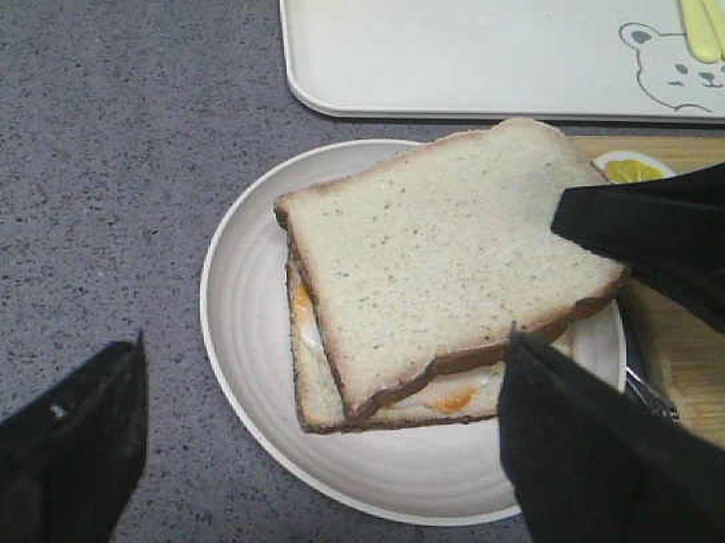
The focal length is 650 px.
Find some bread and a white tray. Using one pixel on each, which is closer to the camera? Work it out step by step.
Bread: at (428, 250), depth ≈ 28.9 cm
White tray: at (481, 27), depth ≈ 47.9 cm
Depths: 28.9 < 47.9
Answer: bread
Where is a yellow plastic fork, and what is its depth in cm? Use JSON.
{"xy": [703, 43], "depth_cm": 48.9}
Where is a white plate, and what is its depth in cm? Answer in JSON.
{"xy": [436, 475], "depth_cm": 28.3}
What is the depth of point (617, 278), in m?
0.27
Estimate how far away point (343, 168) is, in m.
0.36
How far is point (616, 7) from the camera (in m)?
0.52
